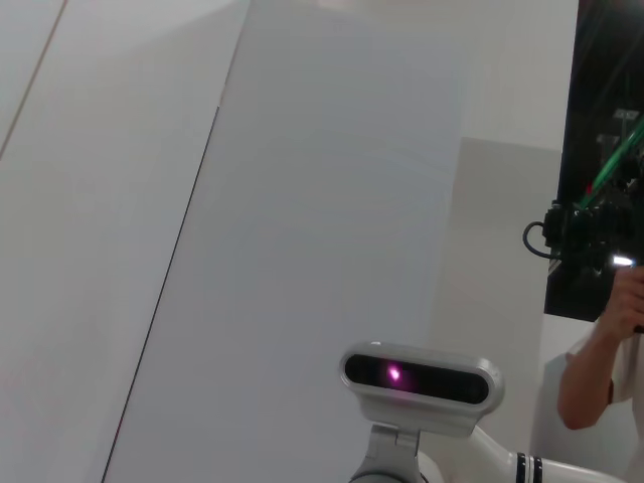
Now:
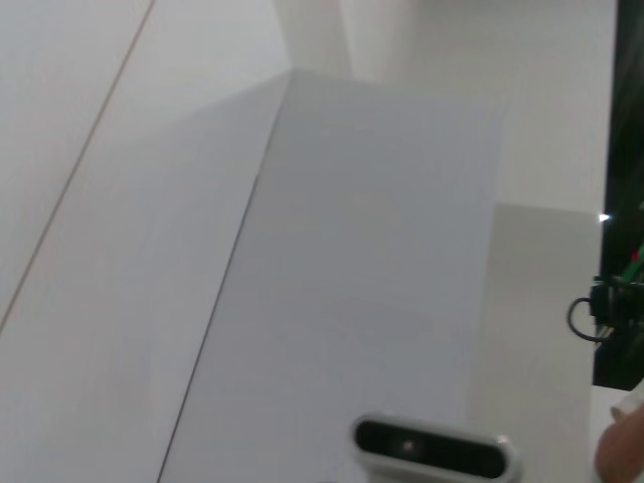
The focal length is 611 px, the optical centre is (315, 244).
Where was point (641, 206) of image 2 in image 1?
[598, 139]
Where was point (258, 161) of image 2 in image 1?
[218, 94]
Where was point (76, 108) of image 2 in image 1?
[20, 38]
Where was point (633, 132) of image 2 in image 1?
[594, 65]
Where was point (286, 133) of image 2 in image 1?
[247, 64]
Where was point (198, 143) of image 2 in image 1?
[154, 75]
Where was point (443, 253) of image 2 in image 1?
[407, 193]
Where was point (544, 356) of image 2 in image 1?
[499, 290]
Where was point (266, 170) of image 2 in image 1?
[226, 104]
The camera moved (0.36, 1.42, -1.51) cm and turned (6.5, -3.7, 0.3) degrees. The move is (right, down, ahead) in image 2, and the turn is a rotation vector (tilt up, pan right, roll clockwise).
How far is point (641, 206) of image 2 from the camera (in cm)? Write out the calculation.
In image 1: (598, 139)
Lens distortion: small
Without the rotation = (598, 139) rotated by (-6.5, 3.7, -0.3) degrees = (643, 205)
Parallax in x = 643 - 641 = 2 px, too small to triangulate
Estimated depth ≈ 580.4 cm
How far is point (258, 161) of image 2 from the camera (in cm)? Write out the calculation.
In image 1: (218, 94)
Lens distortion: small
Without the rotation = (218, 94) rotated by (-6.5, 3.7, -0.3) degrees = (259, 167)
Parallax in y = 167 - 161 = 6 px, too small to triangulate
Estimated depth ≈ 103.7 cm
